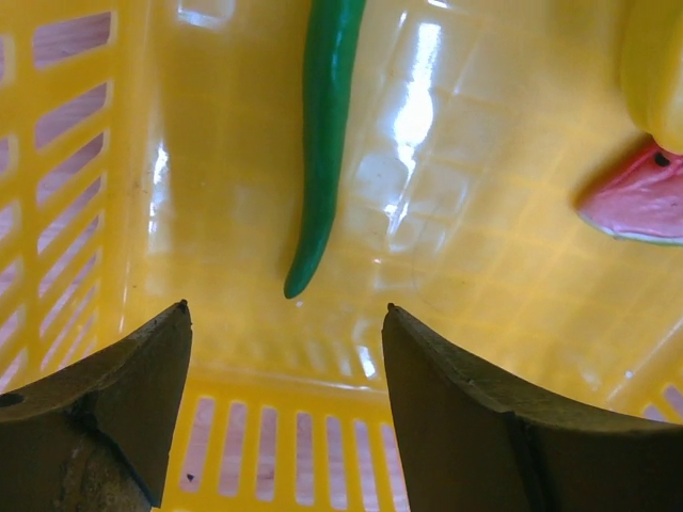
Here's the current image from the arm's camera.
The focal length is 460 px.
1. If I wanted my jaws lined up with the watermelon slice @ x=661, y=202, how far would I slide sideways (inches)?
5 inches to the right
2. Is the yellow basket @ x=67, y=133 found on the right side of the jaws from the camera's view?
no
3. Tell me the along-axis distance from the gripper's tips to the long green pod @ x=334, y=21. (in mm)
56 millimeters
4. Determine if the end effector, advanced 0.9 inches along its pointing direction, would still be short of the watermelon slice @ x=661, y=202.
yes
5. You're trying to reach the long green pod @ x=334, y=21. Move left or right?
right
